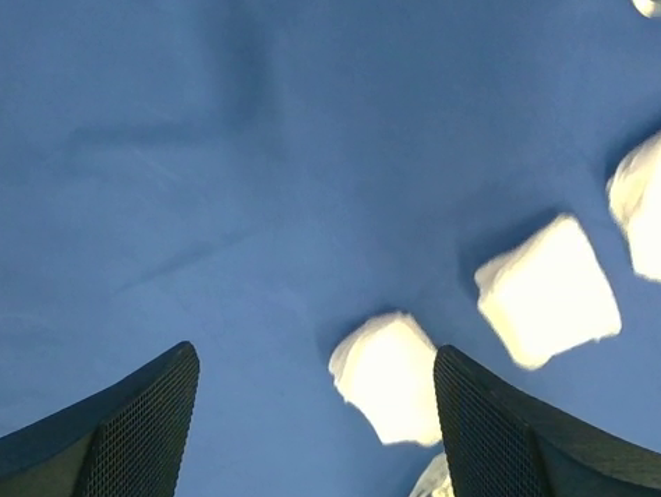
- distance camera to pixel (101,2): 22 cm
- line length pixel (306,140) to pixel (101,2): 10 cm
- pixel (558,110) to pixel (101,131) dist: 20 cm
